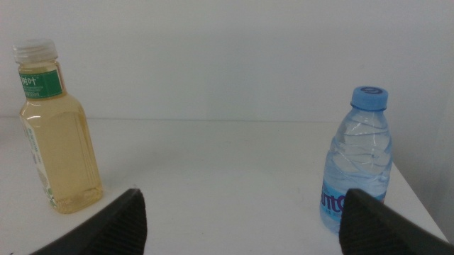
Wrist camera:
Estimate how much forward motion is left before the fingertips draw level with the tea bottle at (57, 134). A rough figure will do.
0.23 meters
Is the tea bottle at (57, 134) sitting left or right of the fingertips?
left
